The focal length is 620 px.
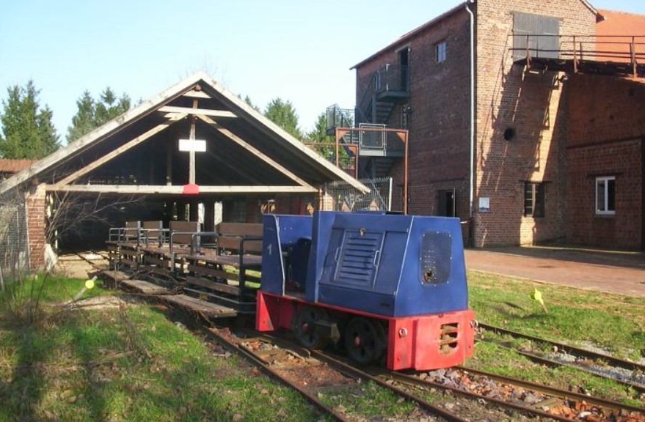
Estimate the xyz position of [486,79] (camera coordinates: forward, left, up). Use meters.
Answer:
(24.59, -6.55, 5.25)

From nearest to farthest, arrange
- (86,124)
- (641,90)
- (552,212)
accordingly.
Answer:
1. (641,90)
2. (552,212)
3. (86,124)

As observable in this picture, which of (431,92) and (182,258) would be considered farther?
(431,92)

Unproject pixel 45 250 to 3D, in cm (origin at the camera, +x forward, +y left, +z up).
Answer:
(1361, 605, -86)

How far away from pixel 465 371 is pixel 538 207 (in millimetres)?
20121

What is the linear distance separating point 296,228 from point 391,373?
2.50 meters

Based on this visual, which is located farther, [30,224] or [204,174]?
[204,174]

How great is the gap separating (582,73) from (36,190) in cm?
1987

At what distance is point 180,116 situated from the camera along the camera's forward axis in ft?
48.0

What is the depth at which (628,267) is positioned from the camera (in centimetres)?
1706

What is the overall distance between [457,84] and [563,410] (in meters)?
21.3

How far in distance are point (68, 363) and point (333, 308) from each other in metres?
2.99

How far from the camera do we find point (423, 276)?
22.2 feet

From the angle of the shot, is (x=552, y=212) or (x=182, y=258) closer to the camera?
(x=182, y=258)

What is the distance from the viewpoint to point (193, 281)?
10.5m

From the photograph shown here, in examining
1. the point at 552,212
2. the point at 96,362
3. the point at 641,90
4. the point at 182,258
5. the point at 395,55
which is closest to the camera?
the point at 96,362

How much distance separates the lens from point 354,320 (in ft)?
23.6

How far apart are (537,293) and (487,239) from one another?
48.3 feet

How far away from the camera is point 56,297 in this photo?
943 centimetres

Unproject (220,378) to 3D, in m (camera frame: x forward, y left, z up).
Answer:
(6.74, 1.10, -1.82)

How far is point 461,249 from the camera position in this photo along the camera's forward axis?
7.21m

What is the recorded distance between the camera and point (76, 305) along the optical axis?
837 cm

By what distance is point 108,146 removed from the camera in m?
16.7
